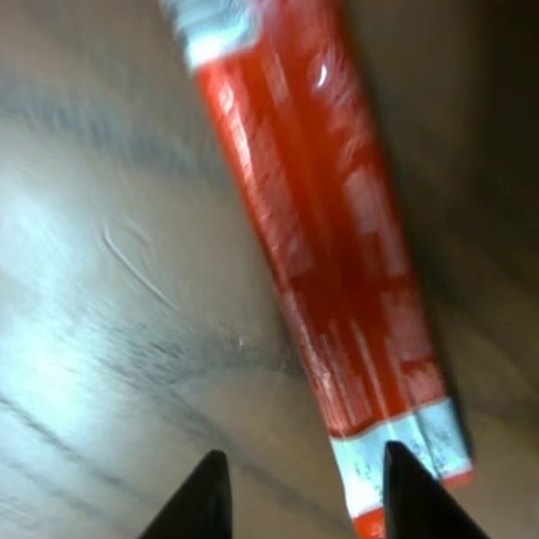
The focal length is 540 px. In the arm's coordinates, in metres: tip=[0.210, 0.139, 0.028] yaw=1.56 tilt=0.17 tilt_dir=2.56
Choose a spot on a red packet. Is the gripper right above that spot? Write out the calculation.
Red packet: at (267, 52)
Where the gripper would land: (280, 398)
Gap right in the picture ~ -0.003 m
Gap up in the picture ~ 0.075 m
Picture right, in the arm's axes = (cos(yaw), sin(yaw)) = (cos(1.56), sin(1.56)) = (0.011, 1.000)
Picture up, in the arm's axes = (-sin(yaw), cos(yaw)) = (-1.000, 0.011)
Move = gap right * picture right + gap up * picture up = -0.003 * (0.011, 1.000) + 0.075 * (-1.000, 0.011) = (-0.075, -0.002) m
Goal = tip + move = (0.210, 0.139) + (-0.075, -0.002) = (0.135, 0.137) m
Length of the move = sqrt((-0.075)**2 + (-0.002)**2) = 0.075 m
Lined up (within 0.02 m)? 0.075 >= 0.02, so no
